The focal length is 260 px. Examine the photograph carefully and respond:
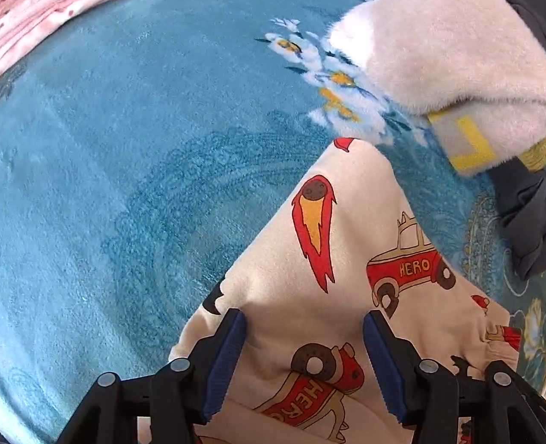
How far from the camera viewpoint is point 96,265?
14.9 cm

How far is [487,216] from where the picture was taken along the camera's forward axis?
0.208 m

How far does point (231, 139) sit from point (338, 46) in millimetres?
172

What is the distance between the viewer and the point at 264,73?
0.212m

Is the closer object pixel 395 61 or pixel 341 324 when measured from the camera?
pixel 341 324

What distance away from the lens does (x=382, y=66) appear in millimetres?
199

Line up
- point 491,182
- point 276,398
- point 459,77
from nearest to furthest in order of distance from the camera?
point 276,398 < point 459,77 < point 491,182

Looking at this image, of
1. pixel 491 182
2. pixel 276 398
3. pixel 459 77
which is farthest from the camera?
pixel 491 182

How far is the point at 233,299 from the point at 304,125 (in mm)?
150

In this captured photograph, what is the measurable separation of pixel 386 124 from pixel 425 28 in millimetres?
104

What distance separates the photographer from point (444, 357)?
0.427ft

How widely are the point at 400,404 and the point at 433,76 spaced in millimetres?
233

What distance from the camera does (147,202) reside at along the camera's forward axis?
166 mm

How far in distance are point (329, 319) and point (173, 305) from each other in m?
0.098

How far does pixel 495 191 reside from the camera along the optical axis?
21.1 cm

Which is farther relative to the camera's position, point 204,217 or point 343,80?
point 343,80

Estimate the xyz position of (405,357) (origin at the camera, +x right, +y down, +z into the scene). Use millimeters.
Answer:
(44, 45, 71)

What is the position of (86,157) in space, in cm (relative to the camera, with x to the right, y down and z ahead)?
(-14.8, -5.3, 16.5)

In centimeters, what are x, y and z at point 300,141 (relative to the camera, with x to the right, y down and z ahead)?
(2.1, -6.3, 20.0)

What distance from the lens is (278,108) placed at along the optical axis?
0.205 metres

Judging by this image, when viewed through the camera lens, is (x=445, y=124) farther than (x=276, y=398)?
Yes

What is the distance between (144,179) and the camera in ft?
0.557

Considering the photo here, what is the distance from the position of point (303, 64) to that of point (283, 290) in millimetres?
217
